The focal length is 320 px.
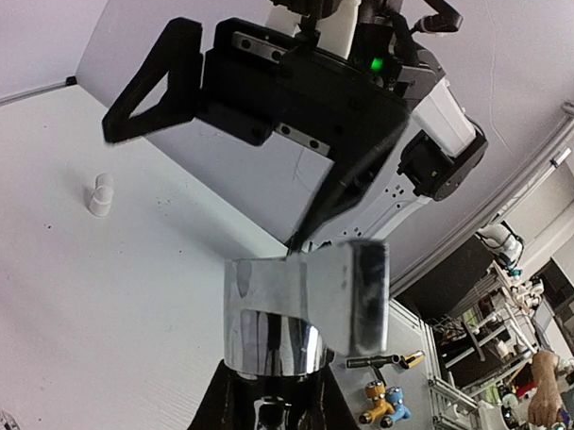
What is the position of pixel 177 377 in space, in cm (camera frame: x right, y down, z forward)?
(-14.9, 22.7, 39.0)

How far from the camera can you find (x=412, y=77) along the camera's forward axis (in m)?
0.229

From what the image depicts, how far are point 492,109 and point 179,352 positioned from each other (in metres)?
0.767

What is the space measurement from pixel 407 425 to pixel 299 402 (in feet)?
2.330

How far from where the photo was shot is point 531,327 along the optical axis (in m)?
1.795

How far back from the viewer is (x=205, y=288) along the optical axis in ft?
1.775

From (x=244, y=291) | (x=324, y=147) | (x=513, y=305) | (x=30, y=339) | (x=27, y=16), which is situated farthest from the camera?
(x=513, y=305)

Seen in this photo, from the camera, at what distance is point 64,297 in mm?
353

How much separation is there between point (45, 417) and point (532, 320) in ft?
9.000

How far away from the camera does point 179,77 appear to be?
15.9 centimetres

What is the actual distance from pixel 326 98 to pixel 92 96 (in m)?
0.774

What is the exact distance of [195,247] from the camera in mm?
592

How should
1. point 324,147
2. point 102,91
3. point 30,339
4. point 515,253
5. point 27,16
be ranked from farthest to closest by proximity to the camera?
1. point 515,253
2. point 102,91
3. point 27,16
4. point 30,339
5. point 324,147

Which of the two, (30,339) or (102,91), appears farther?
(102,91)

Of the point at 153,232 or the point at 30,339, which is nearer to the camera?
the point at 30,339

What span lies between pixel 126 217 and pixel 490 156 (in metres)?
0.780

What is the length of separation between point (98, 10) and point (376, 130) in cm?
83.3

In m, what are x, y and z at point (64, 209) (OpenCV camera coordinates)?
(-0.364, -0.006, 0.441)

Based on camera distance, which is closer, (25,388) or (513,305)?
(25,388)

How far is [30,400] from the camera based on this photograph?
0.237 metres

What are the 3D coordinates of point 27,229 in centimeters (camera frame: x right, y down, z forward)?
(-38.3, 2.4, 36.9)

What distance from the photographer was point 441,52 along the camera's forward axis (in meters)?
0.557

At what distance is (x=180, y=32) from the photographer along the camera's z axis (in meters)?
0.142
